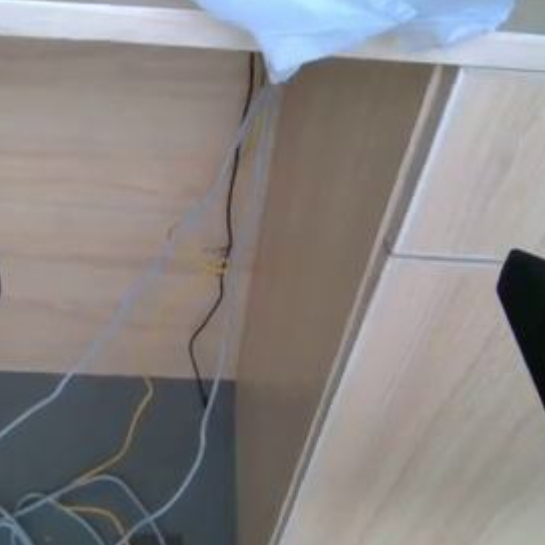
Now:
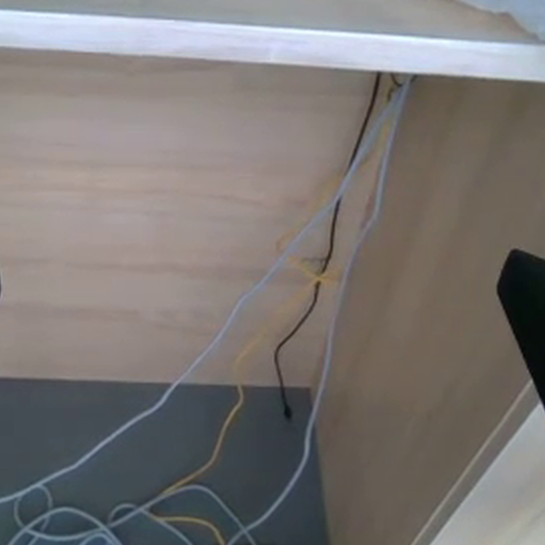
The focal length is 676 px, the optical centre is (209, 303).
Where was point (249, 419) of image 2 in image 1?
[158, 411]
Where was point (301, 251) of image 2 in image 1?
[200, 241]
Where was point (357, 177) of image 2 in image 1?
[246, 165]
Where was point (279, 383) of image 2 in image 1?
[195, 375]
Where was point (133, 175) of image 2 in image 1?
[24, 162]
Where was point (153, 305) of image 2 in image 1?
[64, 294]
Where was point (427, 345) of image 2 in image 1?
[286, 333]
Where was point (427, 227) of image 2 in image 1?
[290, 214]
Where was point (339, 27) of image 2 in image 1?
out of view
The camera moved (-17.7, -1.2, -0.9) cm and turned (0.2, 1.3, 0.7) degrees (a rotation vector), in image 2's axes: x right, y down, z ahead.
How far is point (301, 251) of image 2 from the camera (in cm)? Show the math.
Match in image 1: (200, 241)
Lens distortion: small
With the camera's turn undone = (200, 241) rotated by (-0.2, -1.3, -0.7) degrees = (184, 244)
Shift in x = 184 − 301 = -117 px
Pixels from centre = 184 − 209 = -25 px
Depth = (focal length × move right − pixels from centre × move ahead) ÷ shift = (676 × (-17.7) − (-25) × (-0.9)) ÷ (-117) = (-11965.2 − 22.5) ÷ (-117) = -11987.7 ÷ (-117) = 102.5 cm
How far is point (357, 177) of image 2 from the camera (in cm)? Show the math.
Match in image 1: (246, 165)
Lens distortion: small
With the camera's turn undone = (246, 165) rotated by (-0.2, -1.3, -0.7) degrees = (229, 167)
Shift in x = 229 − 357 = -128 px
Pixels from centre = 229 − 209 = 20 px
Depth = (focal length × move right − pixels from centre × move ahead) ÷ shift = (676 × (-17.7) − 20 × (-0.9)) ÷ (-128) = (-11965.2 − (-18)) ÷ (-128) = -11947.2 ÷ (-128) = 93.3 cm
